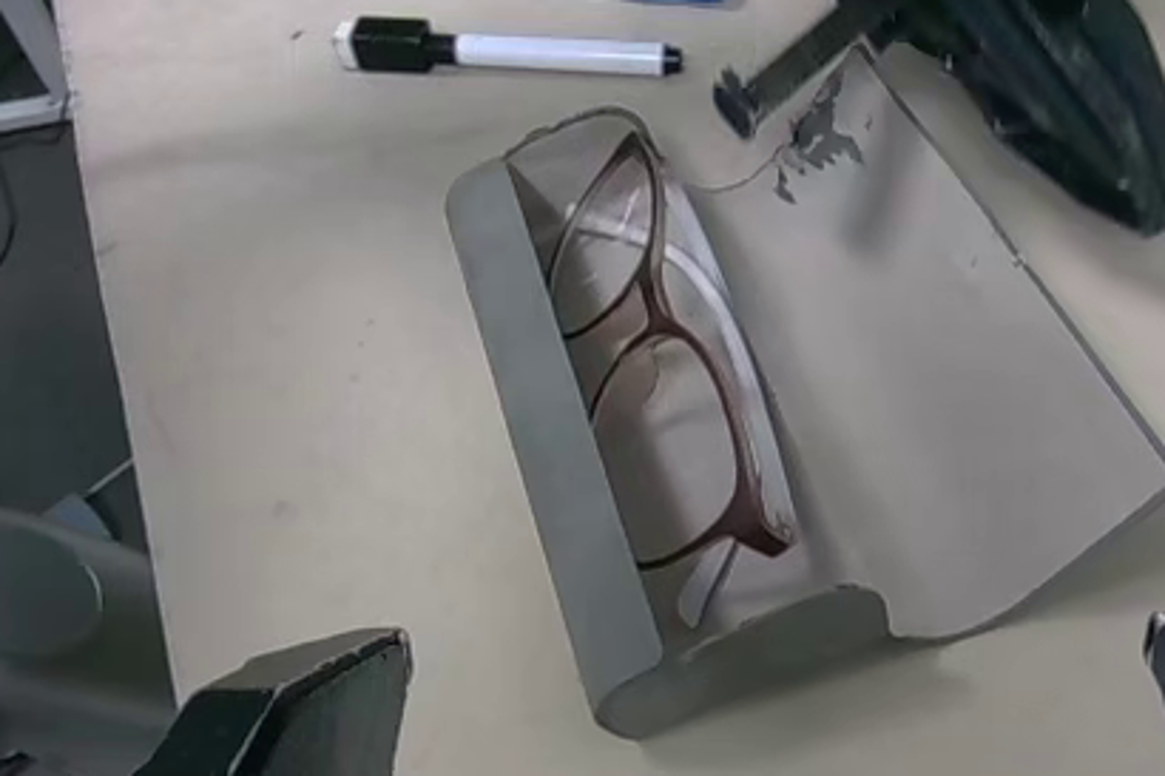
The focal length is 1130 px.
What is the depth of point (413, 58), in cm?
34.5
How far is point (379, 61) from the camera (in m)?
0.348
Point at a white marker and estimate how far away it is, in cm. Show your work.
Location: (370, 44)
Endpoints: (333, 44), (677, 48)
Size in pixels = sqrt((677 - 333)**2 + (48 - 44)**2) = 344 px
True size ~ 10.9 cm
Depth = focal length * true size / size in pixels = 1130 * 10.9 / 344 = 35.8 cm
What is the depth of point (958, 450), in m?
0.253
